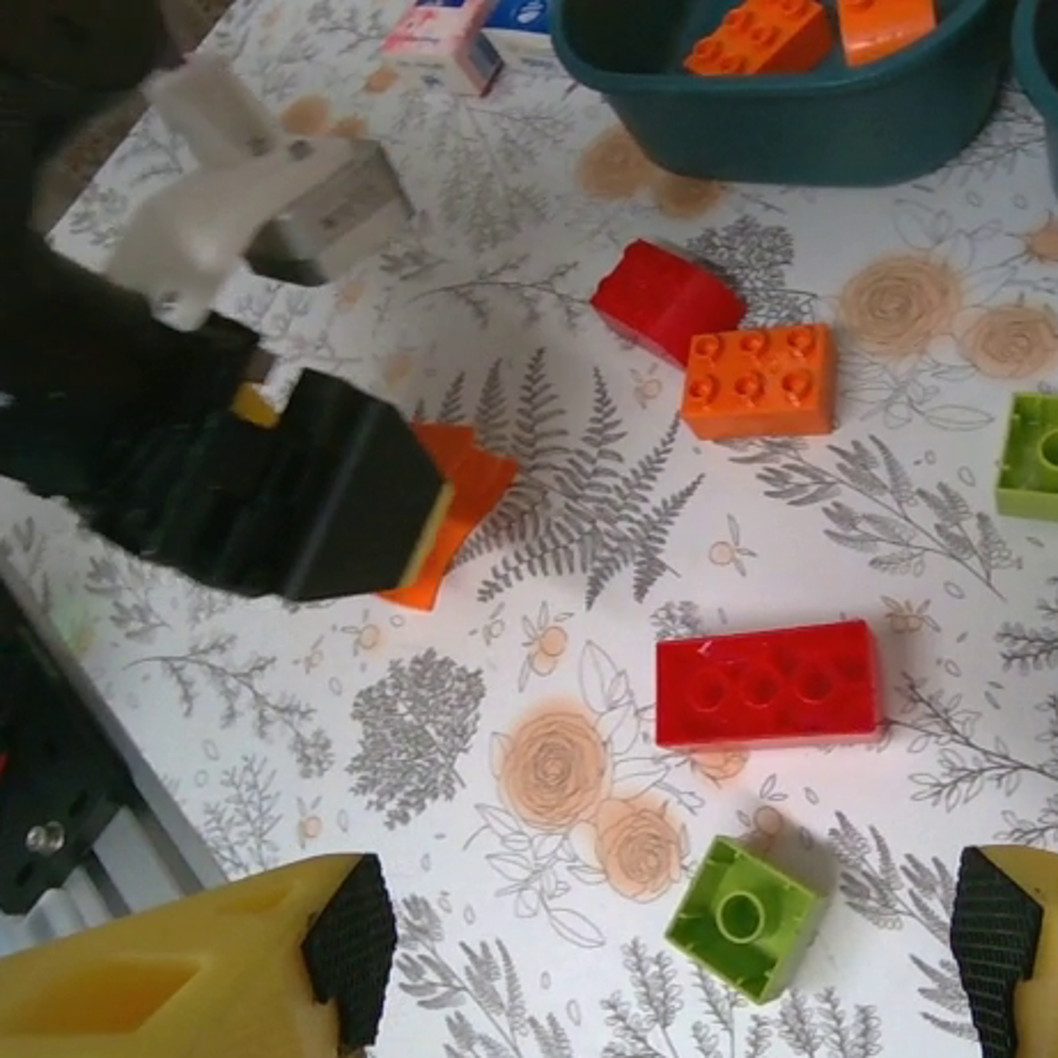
The range from the camera to the teal tray at (889,120) is 28.5 centimeters.
Comparing the red lego at (797,687) with the orange brick at (756,379), the nearer to the camera is the red lego.
Width-wise, the orange brick at (756,379) comes in at 3.4 centimeters.
The actual length of the red lego at (797,687) is close to 6.5 centimeters.
The real width of the red lego at (797,687) is roughly 3.3 centimeters.
